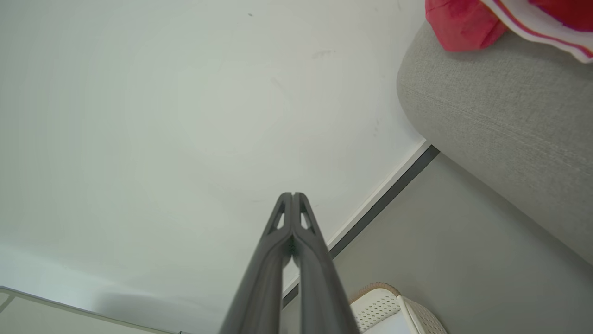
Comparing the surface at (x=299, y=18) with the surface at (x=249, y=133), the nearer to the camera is the surface at (x=299, y=18).
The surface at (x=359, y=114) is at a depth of 54 centimeters.
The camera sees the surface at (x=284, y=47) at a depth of 45 centimeters.
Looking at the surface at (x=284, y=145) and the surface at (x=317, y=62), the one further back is the surface at (x=284, y=145).
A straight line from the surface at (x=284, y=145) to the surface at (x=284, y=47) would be 21 centimeters long.
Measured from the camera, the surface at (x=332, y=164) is 59 centimeters away.
